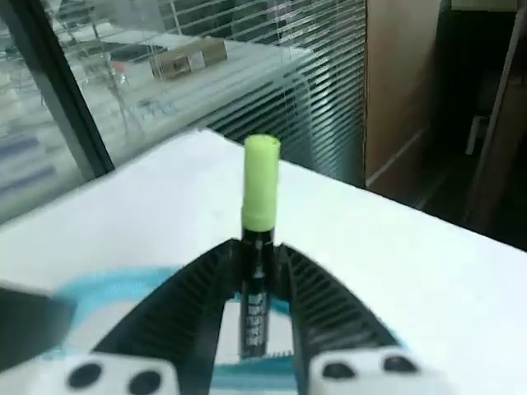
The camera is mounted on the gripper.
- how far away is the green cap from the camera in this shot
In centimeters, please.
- roughly 12.2 centimeters
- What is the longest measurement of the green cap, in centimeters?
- roughly 3.3 centimeters
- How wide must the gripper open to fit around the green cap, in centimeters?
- roughly 1.1 centimeters
